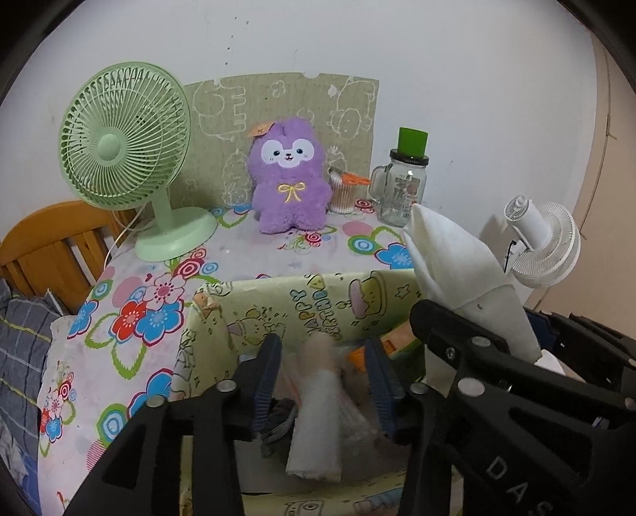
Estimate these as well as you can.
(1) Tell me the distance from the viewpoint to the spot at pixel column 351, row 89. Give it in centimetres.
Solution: 37.9
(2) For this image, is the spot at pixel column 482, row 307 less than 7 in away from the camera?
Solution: Yes
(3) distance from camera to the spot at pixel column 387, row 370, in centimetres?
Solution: 8.4
